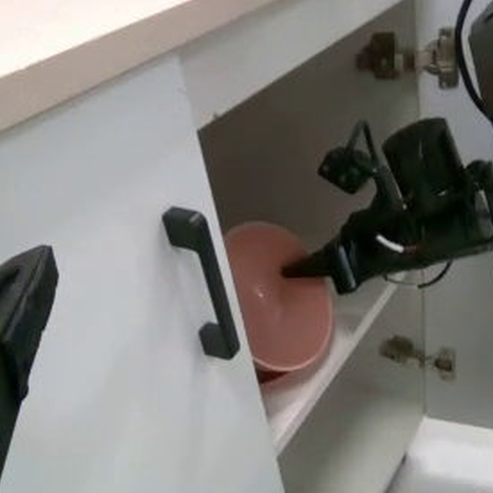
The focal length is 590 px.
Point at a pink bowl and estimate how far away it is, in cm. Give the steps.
Location: (285, 305)
Endpoints: (266, 225), (301, 368)
Size in pixels = sqrt((301 - 266)^2 + (368 - 225)^2) = 147 px
Real size ≈ 15.0 cm
Depth = focal length * real size / size in pixels = 590 * 15.0 / 147 = 60.2 cm
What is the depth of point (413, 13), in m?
0.587
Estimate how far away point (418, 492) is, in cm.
89.9
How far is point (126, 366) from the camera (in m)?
0.286
